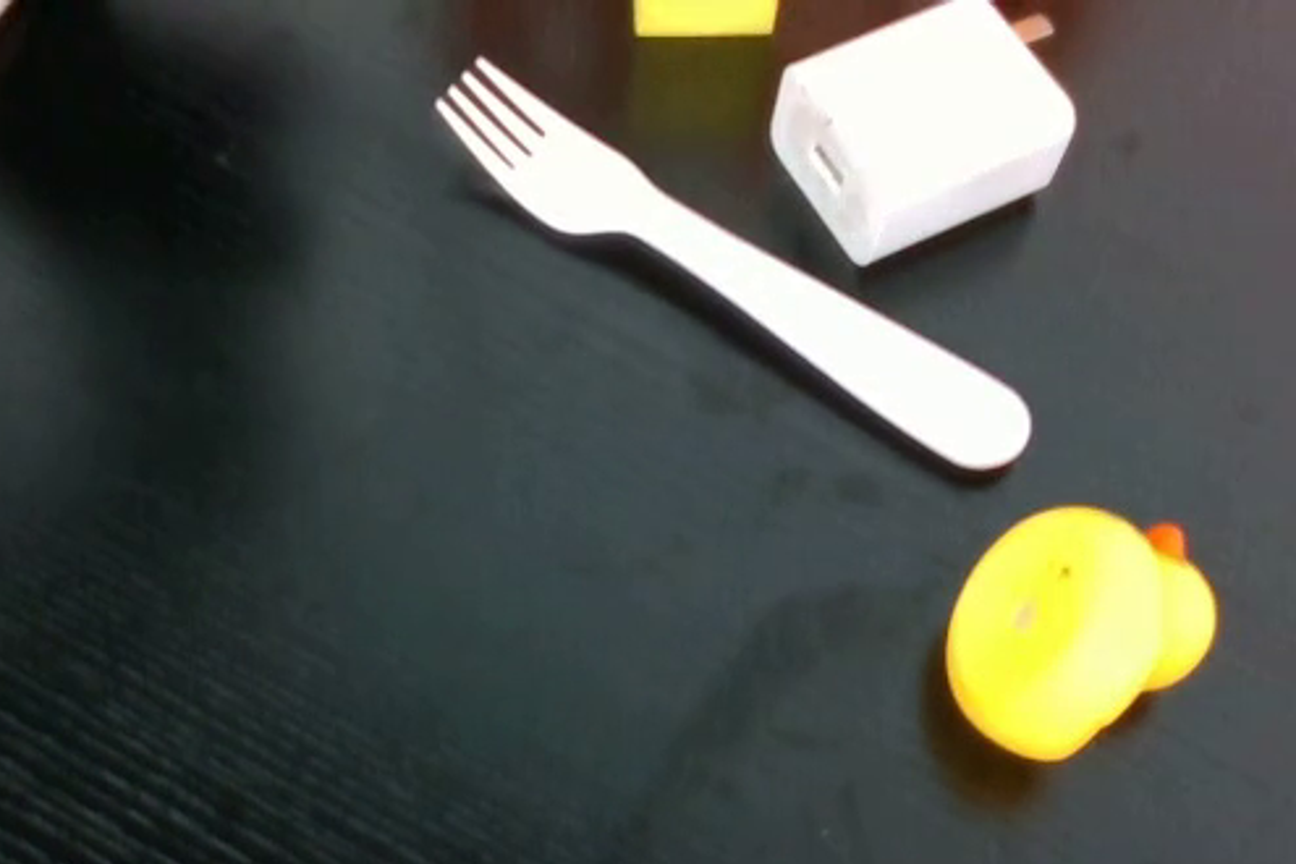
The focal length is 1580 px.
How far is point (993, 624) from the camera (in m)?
0.32
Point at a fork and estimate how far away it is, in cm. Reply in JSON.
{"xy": [723, 260], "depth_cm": 37.2}
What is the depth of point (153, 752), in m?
0.33
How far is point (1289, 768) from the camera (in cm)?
32.4
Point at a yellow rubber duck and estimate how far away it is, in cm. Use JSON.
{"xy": [1066, 632], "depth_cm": 30.2}
